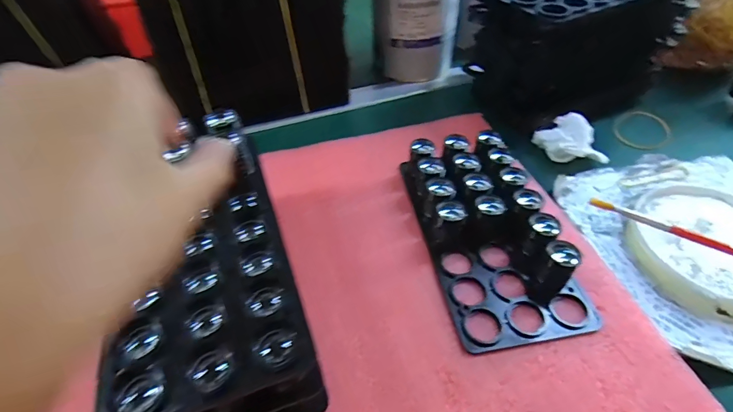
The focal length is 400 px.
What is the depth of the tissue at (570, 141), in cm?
39.7
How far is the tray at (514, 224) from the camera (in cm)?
31.4
